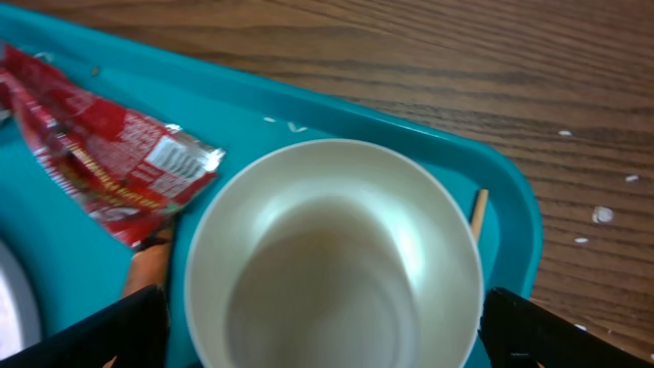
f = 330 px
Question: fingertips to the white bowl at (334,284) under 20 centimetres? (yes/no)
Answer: yes

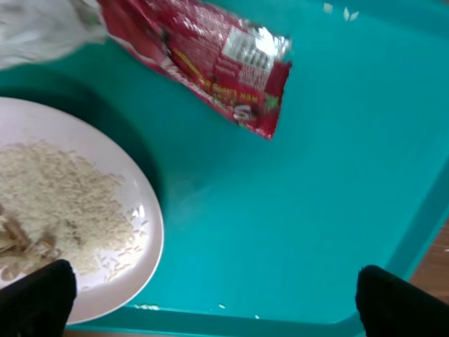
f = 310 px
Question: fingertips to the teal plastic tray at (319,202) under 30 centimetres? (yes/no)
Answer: yes

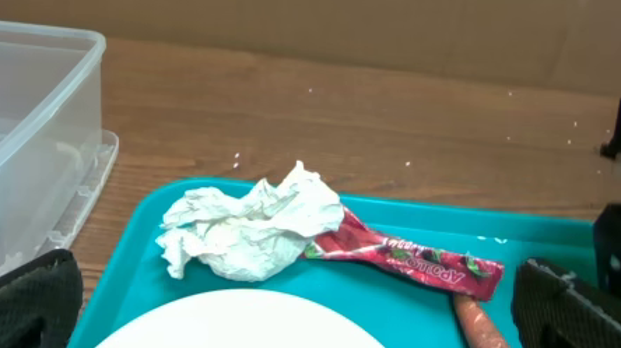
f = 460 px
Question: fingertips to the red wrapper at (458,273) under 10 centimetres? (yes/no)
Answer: no

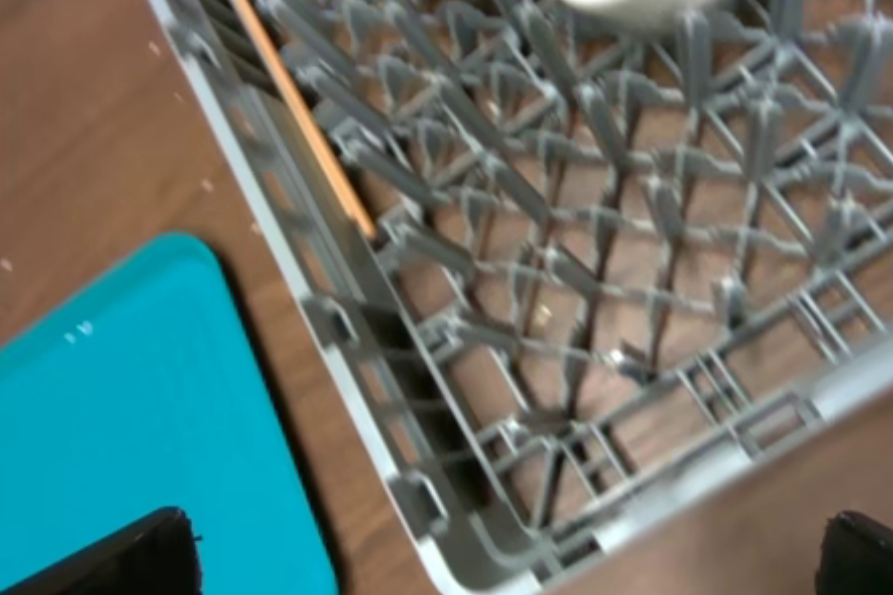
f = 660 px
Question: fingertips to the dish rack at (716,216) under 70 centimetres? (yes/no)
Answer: yes

